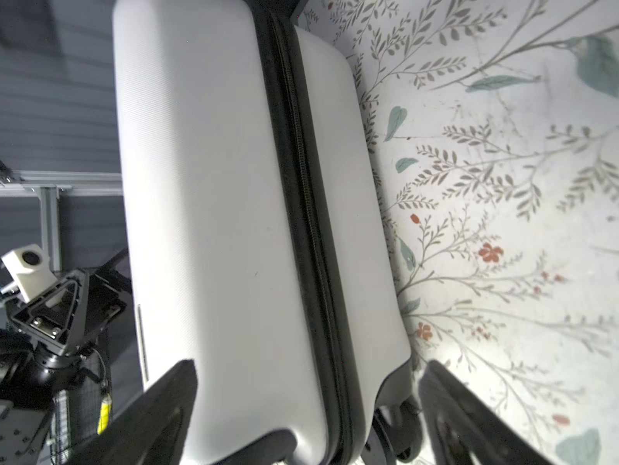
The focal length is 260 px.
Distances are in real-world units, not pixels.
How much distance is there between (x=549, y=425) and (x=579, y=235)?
0.386 ft

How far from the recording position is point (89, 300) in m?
0.365

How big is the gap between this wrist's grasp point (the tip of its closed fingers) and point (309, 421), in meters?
0.095

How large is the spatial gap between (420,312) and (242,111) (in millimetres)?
218

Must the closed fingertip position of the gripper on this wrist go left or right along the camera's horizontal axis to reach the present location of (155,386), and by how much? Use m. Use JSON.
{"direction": "left", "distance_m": 0.043}

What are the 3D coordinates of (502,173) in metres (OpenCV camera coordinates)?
(0.133, -0.038, 0.180)

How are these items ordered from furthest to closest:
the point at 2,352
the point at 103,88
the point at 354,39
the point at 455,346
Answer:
the point at 103,88 > the point at 2,352 > the point at 354,39 > the point at 455,346

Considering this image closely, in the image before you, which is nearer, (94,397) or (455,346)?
(455,346)

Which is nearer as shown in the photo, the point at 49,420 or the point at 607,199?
the point at 607,199

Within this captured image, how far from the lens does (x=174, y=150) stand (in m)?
0.154

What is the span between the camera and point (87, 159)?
643 millimetres

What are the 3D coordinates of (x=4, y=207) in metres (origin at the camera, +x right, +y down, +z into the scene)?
(-0.745, -0.058, 0.631)

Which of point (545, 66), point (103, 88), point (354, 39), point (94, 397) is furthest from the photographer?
point (94, 397)

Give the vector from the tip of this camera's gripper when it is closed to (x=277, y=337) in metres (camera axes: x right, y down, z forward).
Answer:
(-0.019, 0.013, 0.069)

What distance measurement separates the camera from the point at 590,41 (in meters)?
0.141

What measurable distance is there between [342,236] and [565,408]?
172mm

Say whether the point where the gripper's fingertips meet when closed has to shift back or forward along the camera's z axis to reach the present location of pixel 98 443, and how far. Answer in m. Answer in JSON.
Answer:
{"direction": "back", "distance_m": 0.036}

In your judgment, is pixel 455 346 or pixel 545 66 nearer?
pixel 545 66

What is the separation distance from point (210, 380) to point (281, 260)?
0.074 meters

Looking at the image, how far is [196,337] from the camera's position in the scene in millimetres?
143

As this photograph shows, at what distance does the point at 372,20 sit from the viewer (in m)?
0.254

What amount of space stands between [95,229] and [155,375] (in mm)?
768

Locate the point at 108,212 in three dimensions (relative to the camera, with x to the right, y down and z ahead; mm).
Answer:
(-579, -55, 746)

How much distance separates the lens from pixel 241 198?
0.167 meters

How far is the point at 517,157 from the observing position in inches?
6.78

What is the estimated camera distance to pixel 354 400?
0.184m

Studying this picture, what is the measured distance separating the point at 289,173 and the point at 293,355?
0.115 meters
